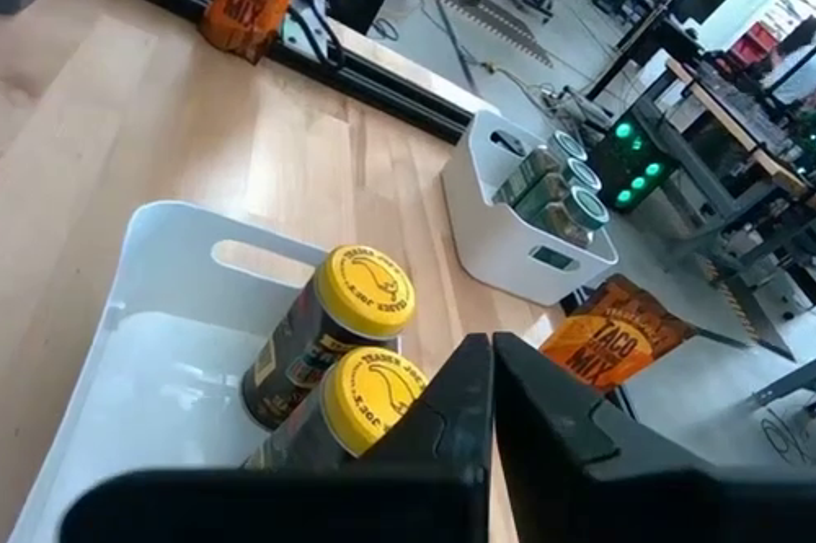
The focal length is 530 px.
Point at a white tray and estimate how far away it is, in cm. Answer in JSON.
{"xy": [500, 240], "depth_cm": 47.2}
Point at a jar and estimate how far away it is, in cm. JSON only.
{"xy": [351, 312], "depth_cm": 23.4}
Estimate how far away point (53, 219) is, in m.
0.304
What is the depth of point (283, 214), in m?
0.415
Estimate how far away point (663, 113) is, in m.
3.477
